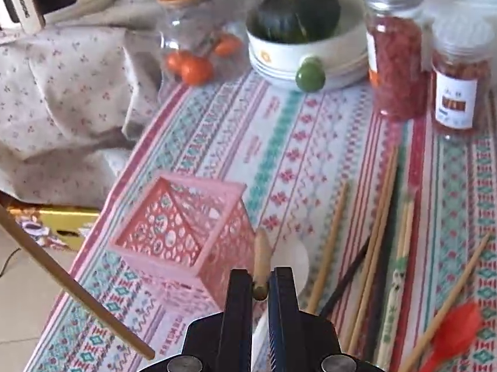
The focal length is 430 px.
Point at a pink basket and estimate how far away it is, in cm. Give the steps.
Position in the image: (188, 230)
Opposite edges: (155, 286), (233, 182)
Span in the image = √((233 - 155)² + (286 - 182)²) = 130 px
Real span ≈ 9.6 cm
Distance from the camera = focal length · real span / span in the image = 430 · 9.6 / 130 = 31.8 cm
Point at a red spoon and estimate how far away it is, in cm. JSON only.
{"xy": [457, 332], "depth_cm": 27.1}
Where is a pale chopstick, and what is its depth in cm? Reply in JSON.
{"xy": [392, 164], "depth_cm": 41.1}
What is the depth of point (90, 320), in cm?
35.5
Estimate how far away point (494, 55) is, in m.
0.41
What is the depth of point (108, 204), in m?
0.46
